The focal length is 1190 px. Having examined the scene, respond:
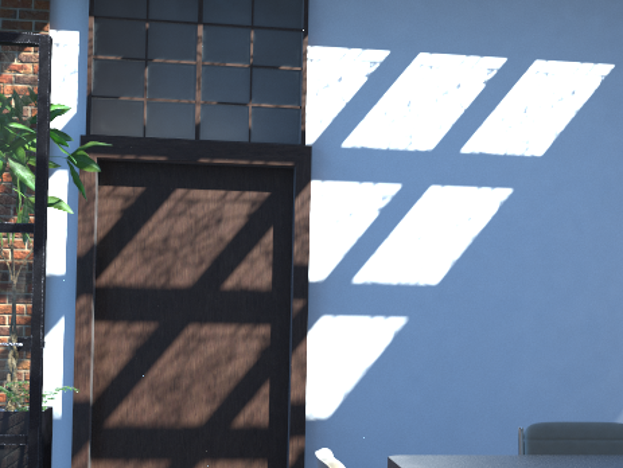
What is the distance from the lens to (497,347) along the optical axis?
7.63 m

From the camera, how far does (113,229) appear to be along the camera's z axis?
24.7ft

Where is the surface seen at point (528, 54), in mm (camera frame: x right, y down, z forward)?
(1418, -1177, 7773)

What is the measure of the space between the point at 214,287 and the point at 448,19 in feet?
7.50

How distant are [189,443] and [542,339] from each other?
2354mm

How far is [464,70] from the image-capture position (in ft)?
25.4

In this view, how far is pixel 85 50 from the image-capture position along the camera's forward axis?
7542 mm

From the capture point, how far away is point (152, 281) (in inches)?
297

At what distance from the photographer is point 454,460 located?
182 inches

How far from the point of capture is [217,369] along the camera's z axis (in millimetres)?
7532

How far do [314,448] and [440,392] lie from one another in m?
0.88

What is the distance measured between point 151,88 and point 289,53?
882 millimetres

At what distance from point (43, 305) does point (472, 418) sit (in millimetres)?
3563

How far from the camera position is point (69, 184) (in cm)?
748

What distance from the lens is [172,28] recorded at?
7544mm

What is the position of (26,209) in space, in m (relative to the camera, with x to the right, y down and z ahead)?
(-1.12, -0.09, 4.86)

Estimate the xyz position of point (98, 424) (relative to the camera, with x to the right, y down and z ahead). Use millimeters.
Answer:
(-1300, 1174, 7453)

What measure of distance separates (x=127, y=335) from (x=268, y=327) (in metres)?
0.87
